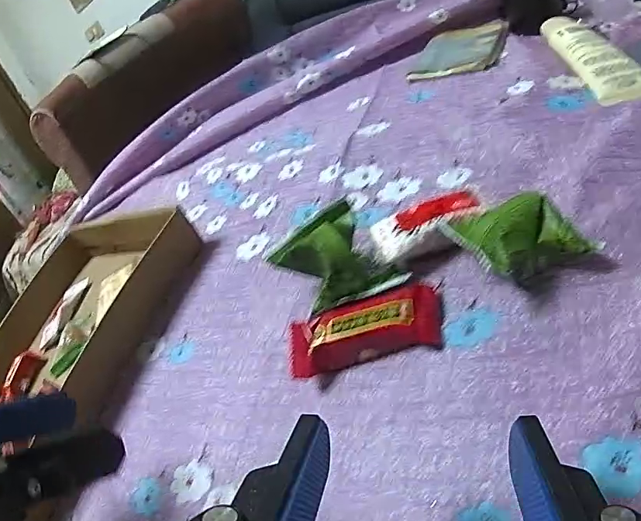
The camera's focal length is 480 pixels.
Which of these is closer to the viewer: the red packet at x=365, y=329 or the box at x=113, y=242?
The red packet.
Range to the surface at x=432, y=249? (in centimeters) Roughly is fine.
22 cm.
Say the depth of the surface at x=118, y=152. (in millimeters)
1418 mm.
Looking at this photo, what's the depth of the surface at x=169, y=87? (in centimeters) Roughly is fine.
153 cm.
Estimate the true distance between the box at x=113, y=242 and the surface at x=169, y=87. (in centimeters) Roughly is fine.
131 cm.
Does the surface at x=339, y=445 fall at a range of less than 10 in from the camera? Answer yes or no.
Yes.
